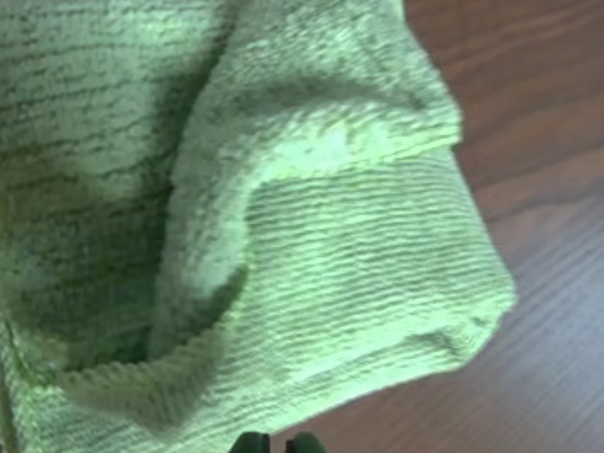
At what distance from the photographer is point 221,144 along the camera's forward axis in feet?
0.35

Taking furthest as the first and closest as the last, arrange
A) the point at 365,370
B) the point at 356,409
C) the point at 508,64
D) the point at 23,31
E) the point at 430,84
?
the point at 508,64
the point at 356,409
the point at 365,370
the point at 430,84
the point at 23,31

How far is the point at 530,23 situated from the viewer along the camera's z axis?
0.873 feet

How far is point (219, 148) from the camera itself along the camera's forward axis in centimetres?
10.8

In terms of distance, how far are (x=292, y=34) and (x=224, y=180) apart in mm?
39

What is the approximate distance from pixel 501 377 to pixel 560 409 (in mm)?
42

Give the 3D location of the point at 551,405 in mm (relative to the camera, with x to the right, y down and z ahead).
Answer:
(108, 78, 252)

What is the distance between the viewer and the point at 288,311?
0.13 meters

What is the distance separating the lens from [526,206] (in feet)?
0.83

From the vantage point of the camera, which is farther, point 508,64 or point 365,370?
point 508,64

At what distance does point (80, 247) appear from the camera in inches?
4.36

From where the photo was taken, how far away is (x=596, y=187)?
28.4 cm

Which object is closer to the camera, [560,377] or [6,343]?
[6,343]

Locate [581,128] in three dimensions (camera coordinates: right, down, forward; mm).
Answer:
(132, -46, 281)

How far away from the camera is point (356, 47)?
127mm

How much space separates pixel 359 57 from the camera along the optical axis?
12.6cm

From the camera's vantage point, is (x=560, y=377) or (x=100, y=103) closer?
(x=100, y=103)

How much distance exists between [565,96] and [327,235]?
0.636 ft

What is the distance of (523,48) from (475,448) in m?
0.17

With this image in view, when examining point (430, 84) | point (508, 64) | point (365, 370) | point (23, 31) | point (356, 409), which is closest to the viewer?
point (23, 31)

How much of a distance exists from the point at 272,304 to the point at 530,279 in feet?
0.54

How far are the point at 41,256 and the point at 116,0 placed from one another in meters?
0.05

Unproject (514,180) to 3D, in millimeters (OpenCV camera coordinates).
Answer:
(89, -19, 250)
